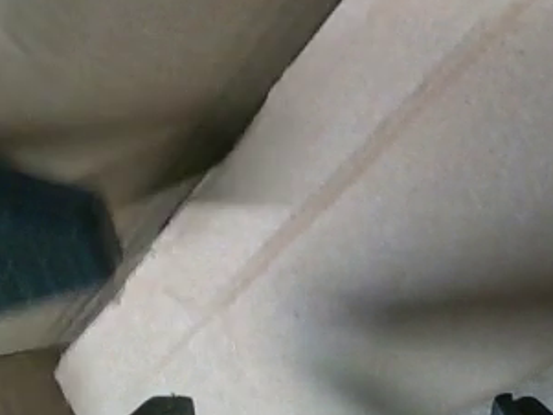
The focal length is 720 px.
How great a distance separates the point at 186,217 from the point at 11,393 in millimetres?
75

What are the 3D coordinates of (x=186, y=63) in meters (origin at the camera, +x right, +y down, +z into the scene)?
(-0.013, -0.021, 0.106)

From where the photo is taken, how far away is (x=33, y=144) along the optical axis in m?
0.112

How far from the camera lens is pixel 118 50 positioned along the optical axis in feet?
0.331

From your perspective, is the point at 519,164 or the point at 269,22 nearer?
the point at 519,164

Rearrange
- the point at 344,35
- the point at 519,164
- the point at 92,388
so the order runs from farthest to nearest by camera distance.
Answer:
the point at 92,388 > the point at 344,35 > the point at 519,164

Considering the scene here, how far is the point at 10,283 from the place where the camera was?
0.093m

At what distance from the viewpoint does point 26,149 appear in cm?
11.3

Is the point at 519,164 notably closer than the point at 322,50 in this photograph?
Yes

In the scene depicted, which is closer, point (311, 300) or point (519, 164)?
point (519, 164)

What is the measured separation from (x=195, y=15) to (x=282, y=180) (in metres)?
0.027

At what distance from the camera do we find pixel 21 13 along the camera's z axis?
0.297ft

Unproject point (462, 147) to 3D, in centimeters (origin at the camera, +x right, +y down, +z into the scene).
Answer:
(2.2, -0.7, 8.1)

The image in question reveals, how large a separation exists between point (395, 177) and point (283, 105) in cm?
2.5

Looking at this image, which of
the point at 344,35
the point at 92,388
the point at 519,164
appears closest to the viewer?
the point at 519,164

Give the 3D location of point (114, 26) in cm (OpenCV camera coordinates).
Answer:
(-2.2, -2.4, 9.7)

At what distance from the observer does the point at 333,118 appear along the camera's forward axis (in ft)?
0.325

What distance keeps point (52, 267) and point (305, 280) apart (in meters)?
0.035

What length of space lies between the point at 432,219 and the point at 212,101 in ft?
0.147

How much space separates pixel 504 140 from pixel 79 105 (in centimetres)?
6.3

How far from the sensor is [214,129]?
0.120m

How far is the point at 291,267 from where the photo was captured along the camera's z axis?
108 millimetres

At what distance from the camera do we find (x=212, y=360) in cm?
13.1
